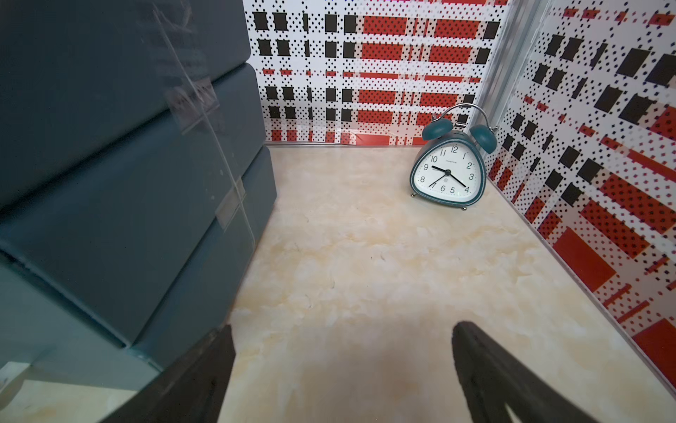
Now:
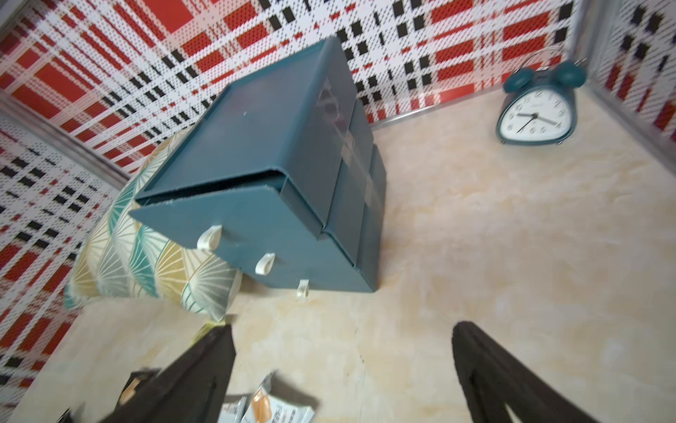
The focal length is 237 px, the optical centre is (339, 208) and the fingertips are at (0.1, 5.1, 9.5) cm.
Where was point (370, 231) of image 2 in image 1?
[211, 270]
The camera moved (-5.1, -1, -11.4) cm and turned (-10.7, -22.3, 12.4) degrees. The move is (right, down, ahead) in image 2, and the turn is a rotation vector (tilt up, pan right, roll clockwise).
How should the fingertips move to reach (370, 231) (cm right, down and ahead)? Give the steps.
Match in image 1: (211, 270)
Lens distortion: small
With the camera's turn undone = (211, 270) rotated by (10.7, 22.3, -12.4) degrees = (325, 233)
Parallax in x = 325 - 370 = -45 px
Pixels from centre = 325 - 339 = -14 px
Depth = (focal length * move right - pixels from centre * move ahead) / parallax = (237 * (-5.1) - (-14) * (-11.4)) / (-45) = (-1208.7 - 159.6) / (-45) = -1368.3 / (-45) = 30.4 cm
Right of the camera: about 4.0 cm
Down from the camera: about 2.8 cm
Offset = (right, down, depth) - fingertips = (4.0, 2.8, 30.4) - (0.1, 5.1, 9.5) = (3.9, -2.3, 20.9) cm
Between the fingers? no
